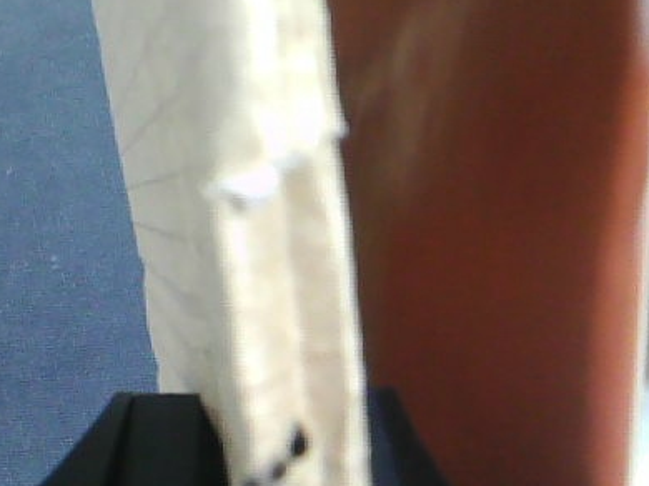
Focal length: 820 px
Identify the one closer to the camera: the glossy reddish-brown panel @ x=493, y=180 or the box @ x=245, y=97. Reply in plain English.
Weighing the glossy reddish-brown panel @ x=493, y=180 against the box @ x=245, y=97 for camera distance, the nearer is the box.
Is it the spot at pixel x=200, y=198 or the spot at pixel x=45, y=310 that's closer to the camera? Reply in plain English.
Looking at the spot at pixel x=200, y=198 and the spot at pixel x=45, y=310, what sits nearer the lens is the spot at pixel x=200, y=198.
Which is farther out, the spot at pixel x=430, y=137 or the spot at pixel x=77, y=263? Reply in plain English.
Depth comparison of the spot at pixel x=430, y=137 and the spot at pixel x=77, y=263: the farther is the spot at pixel x=77, y=263.
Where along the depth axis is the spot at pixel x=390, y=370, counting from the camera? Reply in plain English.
The camera depth at the spot at pixel x=390, y=370 is 7.0 inches.
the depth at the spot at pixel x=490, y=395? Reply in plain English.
The spot at pixel x=490, y=395 is at a depth of 5.3 inches.
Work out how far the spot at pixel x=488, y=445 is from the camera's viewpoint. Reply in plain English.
The spot at pixel x=488, y=445 is at a depth of 5.3 inches.
